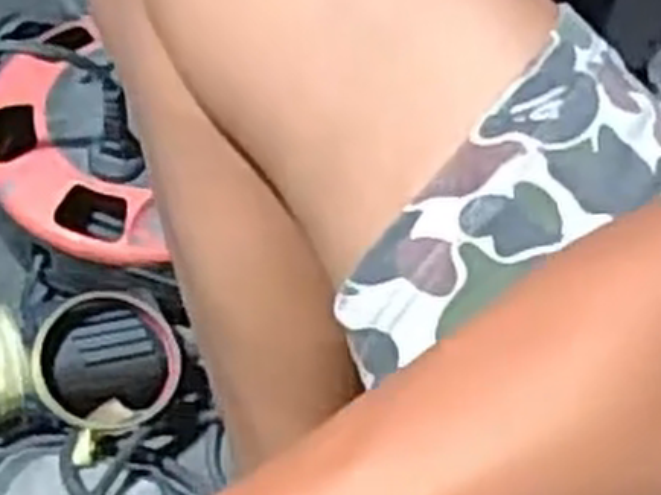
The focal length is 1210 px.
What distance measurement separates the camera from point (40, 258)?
2.556 feet

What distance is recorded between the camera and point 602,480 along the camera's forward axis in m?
0.332

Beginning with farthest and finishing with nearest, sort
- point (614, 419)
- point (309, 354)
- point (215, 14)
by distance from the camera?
1. point (309, 354)
2. point (215, 14)
3. point (614, 419)

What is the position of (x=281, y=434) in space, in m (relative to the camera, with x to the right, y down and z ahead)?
(-0.022, 0.083, 0.534)

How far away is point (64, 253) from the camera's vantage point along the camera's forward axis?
0.747 m

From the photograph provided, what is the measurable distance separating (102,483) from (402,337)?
11.35 inches

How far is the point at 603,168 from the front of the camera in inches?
17.10

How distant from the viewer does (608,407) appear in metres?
0.329

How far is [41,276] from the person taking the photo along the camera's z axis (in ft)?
2.566

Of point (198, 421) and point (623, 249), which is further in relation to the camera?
point (198, 421)

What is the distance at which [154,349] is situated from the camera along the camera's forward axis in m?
0.721

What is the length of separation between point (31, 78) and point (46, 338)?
184mm

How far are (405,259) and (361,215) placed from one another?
0.031 m

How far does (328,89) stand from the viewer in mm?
443

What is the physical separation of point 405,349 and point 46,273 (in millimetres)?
392

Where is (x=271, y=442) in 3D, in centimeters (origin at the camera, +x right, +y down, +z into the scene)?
(-2.6, 8.7, 53.8)

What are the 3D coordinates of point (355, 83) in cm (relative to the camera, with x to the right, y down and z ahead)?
(0.9, -6.0, 44.1)

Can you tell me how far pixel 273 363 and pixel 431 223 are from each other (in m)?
0.121

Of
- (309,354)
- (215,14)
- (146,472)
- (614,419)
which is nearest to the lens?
(614,419)

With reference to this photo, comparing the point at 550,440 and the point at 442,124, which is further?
the point at 442,124

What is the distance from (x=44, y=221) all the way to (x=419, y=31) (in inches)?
14.50

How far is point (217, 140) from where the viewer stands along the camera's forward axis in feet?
1.565
